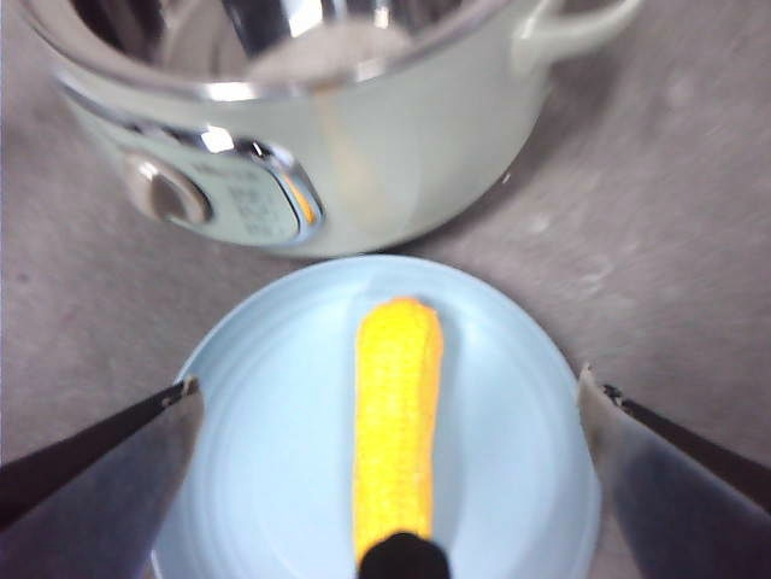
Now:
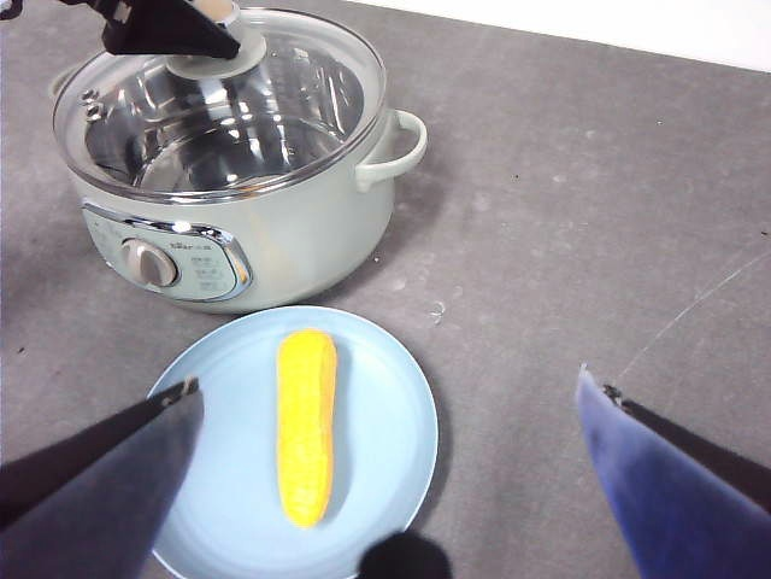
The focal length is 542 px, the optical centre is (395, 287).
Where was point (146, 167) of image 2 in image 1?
[168, 17]
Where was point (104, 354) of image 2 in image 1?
[126, 294]
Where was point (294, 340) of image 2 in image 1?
[383, 320]
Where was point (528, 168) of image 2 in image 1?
[755, 35]
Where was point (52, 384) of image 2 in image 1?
[61, 332]
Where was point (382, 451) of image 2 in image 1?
[505, 498]
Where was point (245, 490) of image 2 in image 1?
[307, 530]
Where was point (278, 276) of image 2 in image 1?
[363, 216]
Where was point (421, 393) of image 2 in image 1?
[572, 419]
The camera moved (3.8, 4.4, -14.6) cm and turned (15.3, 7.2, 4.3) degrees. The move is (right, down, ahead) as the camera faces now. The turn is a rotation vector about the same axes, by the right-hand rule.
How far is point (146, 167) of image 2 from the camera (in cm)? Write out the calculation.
In image 1: (168, 17)
Lens distortion: small
Corrected for the turn = (168, 17) rotated by (-15.3, -7.2, -4.3) degrees = (93, 188)
Shift in x = 93 − 146 = -53 px
Pixels from centre = 93 − 395 = -302 px
Depth = (focal length × move right − pixels from centre × move ahead) / shift = (542 × 3.8 − (-302) × (-14.6)) / (-53) = (2059.6 − 4409.2) / (-53) = -2349.6 / (-53) = 44.3 cm
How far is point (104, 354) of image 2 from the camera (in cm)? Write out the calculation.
In image 1: (126, 294)
Lens distortion: small
Corrected for the turn = (126, 294) rotated by (-15.3, -7.2, -4.3) degrees = (26, 475)
Shift in y = 475 − 354 = 121 px
Pixels from centre = 475 − 287 = 188 px
Depth = (focal length × move down − pixels from centre × move ahead) / shift = (542 × 4.4 − 188 × (-14.6)) / 121 = (2384.8 − (-2744.8)) / 121 = 5129.6 / 121 = 42.4 cm
